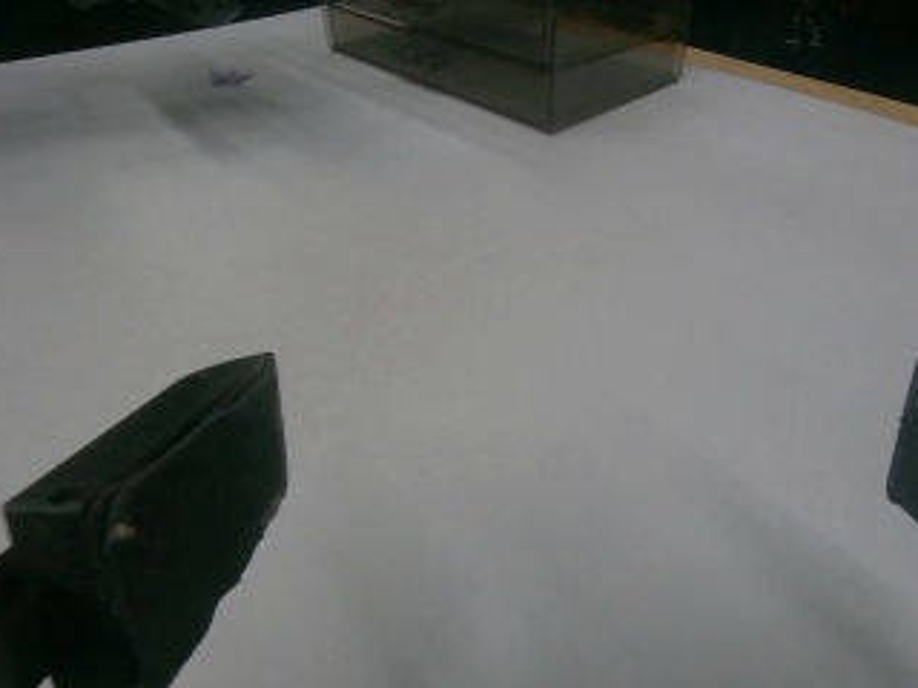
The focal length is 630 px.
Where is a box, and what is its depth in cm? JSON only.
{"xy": [549, 61], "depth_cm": 32.9}
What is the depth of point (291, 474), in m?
0.18
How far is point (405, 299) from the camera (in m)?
0.24
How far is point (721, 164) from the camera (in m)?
0.32
